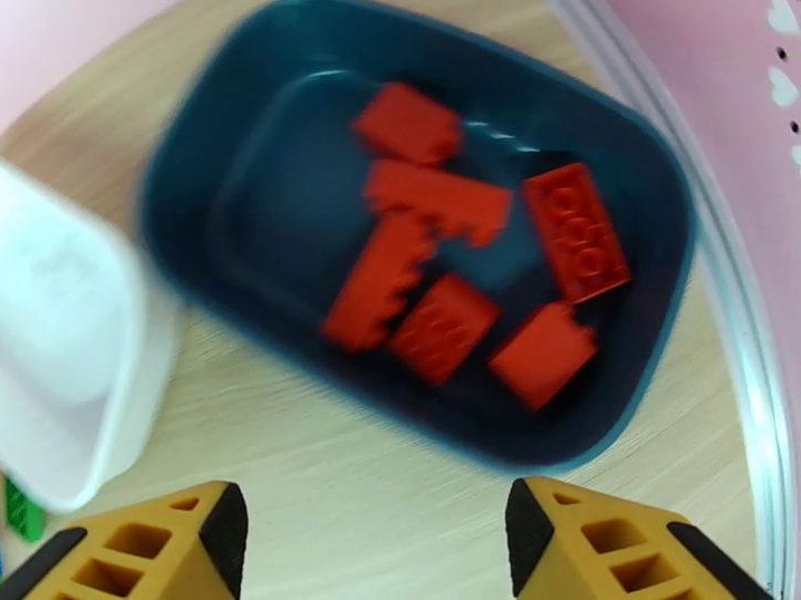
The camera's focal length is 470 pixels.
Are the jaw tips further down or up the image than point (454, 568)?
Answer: Up.
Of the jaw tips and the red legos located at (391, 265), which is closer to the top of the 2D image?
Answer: The red legos located at (391, 265).
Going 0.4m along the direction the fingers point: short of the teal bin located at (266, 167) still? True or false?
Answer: False.
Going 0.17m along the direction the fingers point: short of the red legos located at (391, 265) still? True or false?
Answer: False.
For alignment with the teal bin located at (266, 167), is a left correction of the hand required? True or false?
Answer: True.
